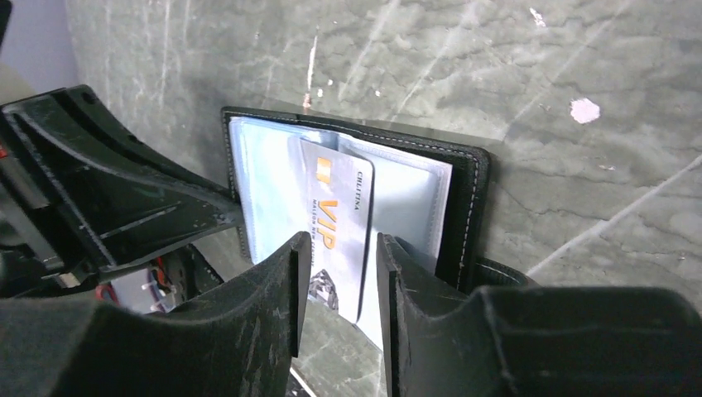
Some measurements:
Q1. Given the gripper's current pointing direction, how far ahead of the fingertips is the thin pale card at 339,173?
A1. 3.0 cm

Q2. Distance of the card holder at 466,270 from the gripper fingertips?
A2. 5.0 cm

